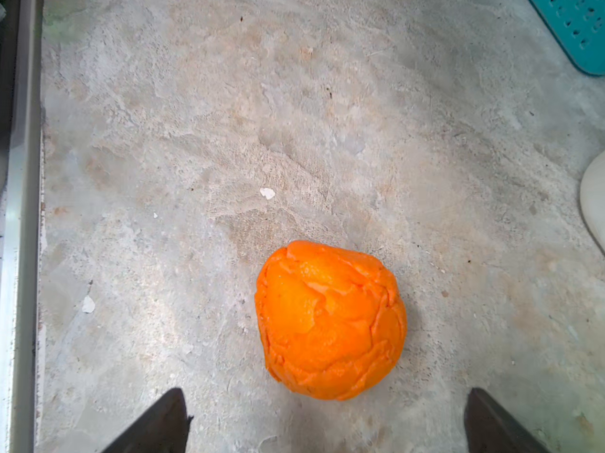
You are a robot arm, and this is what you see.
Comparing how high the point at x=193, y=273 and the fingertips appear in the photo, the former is higher.
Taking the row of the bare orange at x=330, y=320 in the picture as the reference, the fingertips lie below it.
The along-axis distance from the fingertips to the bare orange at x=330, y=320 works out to 2.6 centimeters.
